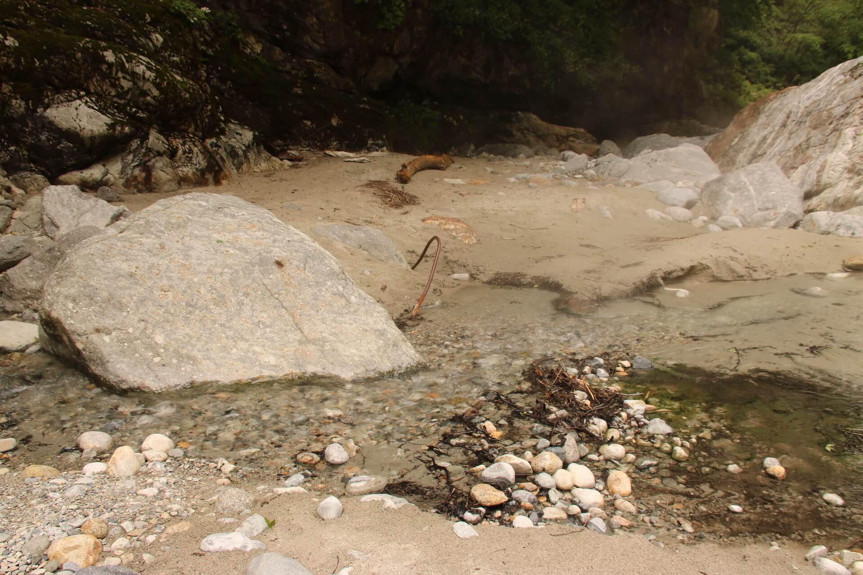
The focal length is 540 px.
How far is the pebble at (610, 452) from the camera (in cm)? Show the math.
Endpoints: (599, 451), (625, 451)
Actual span ~ 10.9 cm
Apparent span = 625 - 599 = 26 px
Depth = focal length * actual span / apparent span = 540 * 10.9 / 26 = 226.4 cm
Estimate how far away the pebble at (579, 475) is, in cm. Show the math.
Endpoints: (568, 464), (593, 487)
Actual span ~ 12.4 cm
Apparent span = sqrt((593 - 568)**2 + (487 - 464)**2) = 34 px
Depth = focal length * actual span / apparent span = 540 * 12.4 / 34 = 196.9 cm
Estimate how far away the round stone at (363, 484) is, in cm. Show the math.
Endpoints: (345, 487), (387, 482)
Actual span ~ 15.1 cm
Apparent span = sqrt((387 - 345)**2 + (487 - 482)**2) = 42 px
Depth = focal length * actual span / apparent span = 540 * 15.1 / 42 = 194.1 cm
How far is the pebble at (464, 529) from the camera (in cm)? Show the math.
Endpoints: (453, 531), (476, 531)
Actual span ~ 7.3 cm
Apparent span = 476 - 453 = 23 px
Depth = focal length * actual span / apparent span = 540 * 7.3 / 23 = 171.4 cm
